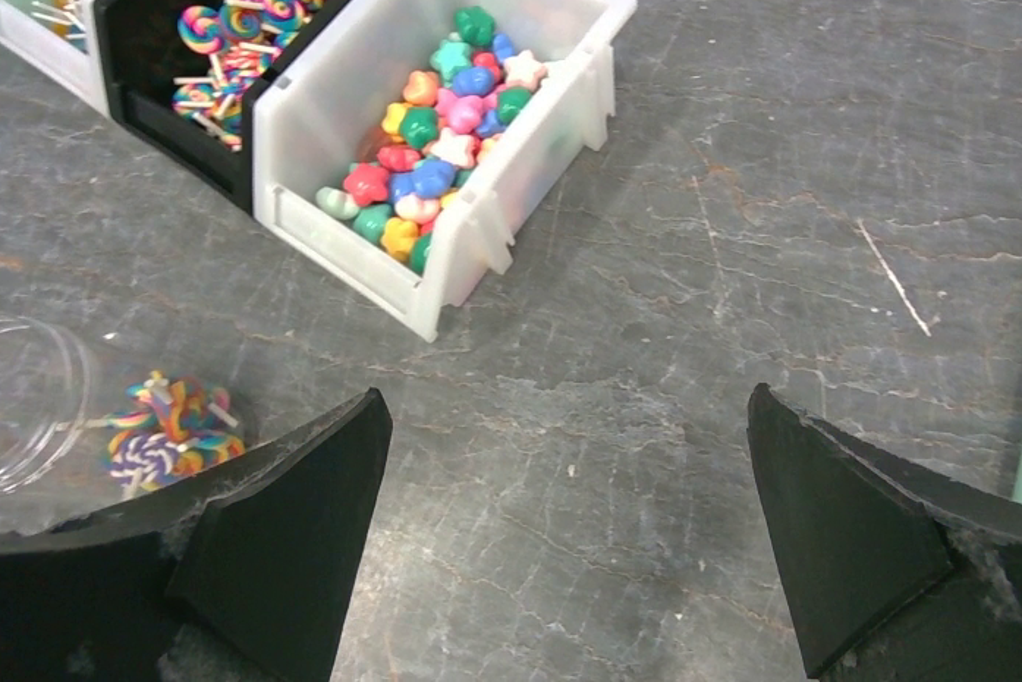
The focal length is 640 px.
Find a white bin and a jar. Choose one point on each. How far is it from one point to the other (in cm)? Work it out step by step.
White bin: pixel (560, 15), depth ≈ 32.1 cm
Jar: pixel (85, 429), depth ≈ 24.8 cm
Offset in the image plane ≈ 27.3 cm
Depth offset = 32.1 - 24.8 = 7.3 cm
Straight-line distance = √(offset in the image plane² + depth offset²) = √(27.3² + 7.3²) = 28.3 cm
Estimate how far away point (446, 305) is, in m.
0.337
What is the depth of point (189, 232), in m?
0.366
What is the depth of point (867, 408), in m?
0.301
